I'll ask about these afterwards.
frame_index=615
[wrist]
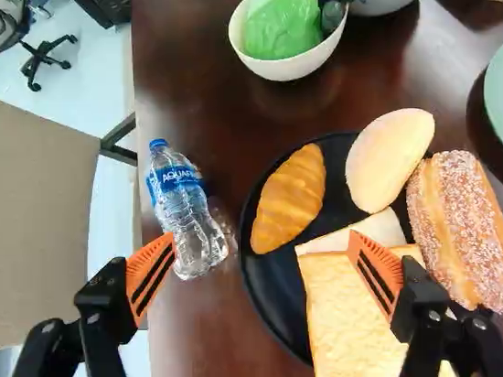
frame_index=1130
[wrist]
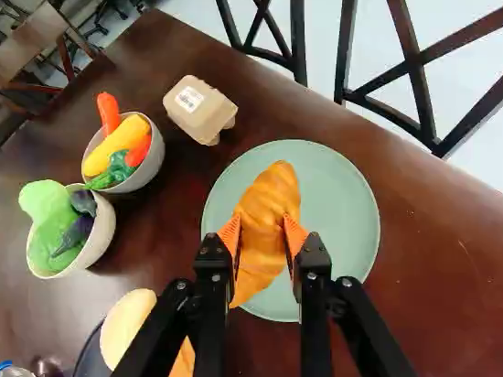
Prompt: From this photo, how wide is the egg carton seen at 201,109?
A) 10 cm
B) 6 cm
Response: A) 10 cm

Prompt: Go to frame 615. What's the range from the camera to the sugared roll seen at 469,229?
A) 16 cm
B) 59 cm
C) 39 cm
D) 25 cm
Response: A) 16 cm

